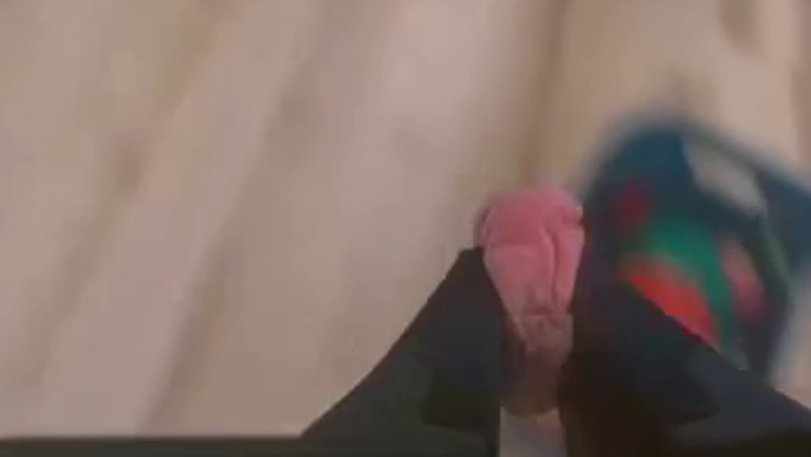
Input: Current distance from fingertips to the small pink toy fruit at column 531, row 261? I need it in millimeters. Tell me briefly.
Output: Close to 13 mm.
